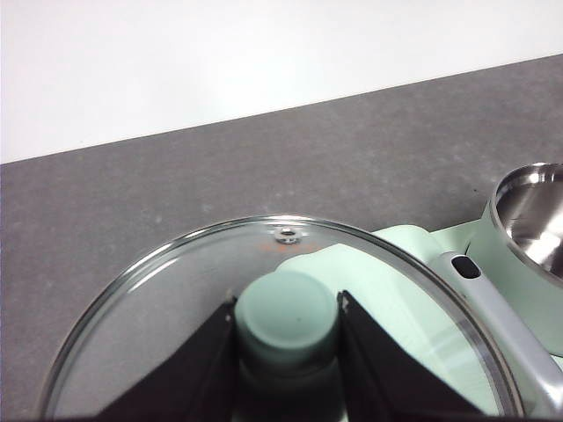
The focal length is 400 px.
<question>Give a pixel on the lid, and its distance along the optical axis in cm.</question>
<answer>(175, 309), 16.0cm</answer>
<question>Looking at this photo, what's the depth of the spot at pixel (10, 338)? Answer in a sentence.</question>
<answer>The camera sees the spot at pixel (10, 338) at a depth of 41.9cm.</answer>
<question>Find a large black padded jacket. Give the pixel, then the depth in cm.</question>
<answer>I don't see a large black padded jacket.</answer>
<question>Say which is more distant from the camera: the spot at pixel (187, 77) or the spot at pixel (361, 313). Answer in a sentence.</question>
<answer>Of the spot at pixel (187, 77) and the spot at pixel (361, 313), the more distant from the viewpoint is the spot at pixel (187, 77).</answer>
